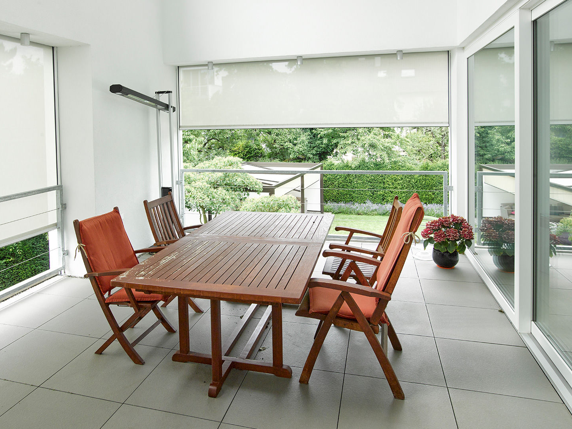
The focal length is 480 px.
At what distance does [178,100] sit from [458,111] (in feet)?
12.3

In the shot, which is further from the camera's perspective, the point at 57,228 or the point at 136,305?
the point at 57,228

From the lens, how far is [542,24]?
3.18 m

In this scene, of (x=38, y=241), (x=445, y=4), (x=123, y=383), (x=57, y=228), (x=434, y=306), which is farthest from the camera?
(x=38, y=241)

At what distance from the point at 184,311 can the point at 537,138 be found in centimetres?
253

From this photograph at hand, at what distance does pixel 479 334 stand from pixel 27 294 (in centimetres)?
383

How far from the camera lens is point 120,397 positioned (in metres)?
2.52

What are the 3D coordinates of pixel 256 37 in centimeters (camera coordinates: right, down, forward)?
(-39, -230, 617)

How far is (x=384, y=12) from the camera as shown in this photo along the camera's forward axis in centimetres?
584

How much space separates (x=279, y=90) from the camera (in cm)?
650

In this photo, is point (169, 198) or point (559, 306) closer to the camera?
point (559, 306)

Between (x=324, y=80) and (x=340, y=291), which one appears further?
(x=324, y=80)

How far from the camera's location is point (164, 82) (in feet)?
20.9

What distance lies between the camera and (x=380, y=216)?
36.0ft

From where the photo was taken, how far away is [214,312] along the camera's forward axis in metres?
2.62

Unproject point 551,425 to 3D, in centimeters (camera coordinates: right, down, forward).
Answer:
(125, 100, 235)

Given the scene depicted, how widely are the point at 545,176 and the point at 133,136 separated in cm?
431

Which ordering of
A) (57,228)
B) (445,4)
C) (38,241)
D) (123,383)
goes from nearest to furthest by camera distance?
(123,383)
(57,228)
(445,4)
(38,241)

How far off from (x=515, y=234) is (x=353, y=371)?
5.10 ft

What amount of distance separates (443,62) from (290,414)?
16.7 feet

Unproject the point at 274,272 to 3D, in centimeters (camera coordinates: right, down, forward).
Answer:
(-7, 33, 269)

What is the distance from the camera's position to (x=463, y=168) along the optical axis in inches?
226

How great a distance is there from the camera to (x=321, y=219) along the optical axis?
14.5 ft
